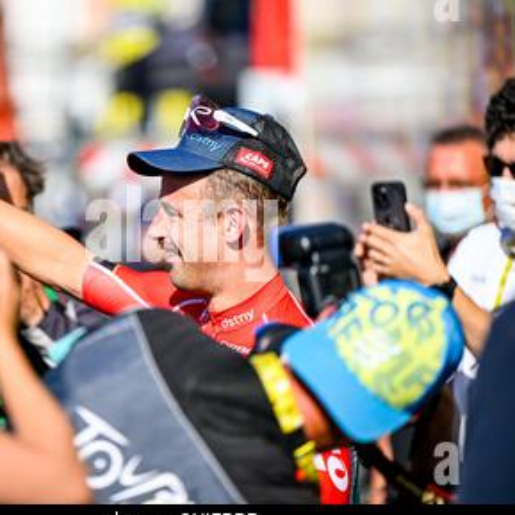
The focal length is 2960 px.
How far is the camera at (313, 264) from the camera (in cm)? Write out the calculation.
Edges: (315, 222), (315, 318)
True size ≈ 17.6 cm
Size in pixels = 318 − 222 = 96 px
Distance from the camera = focal length × true size / size in pixels = 2960 × 17.6 / 96 = 542.7 cm
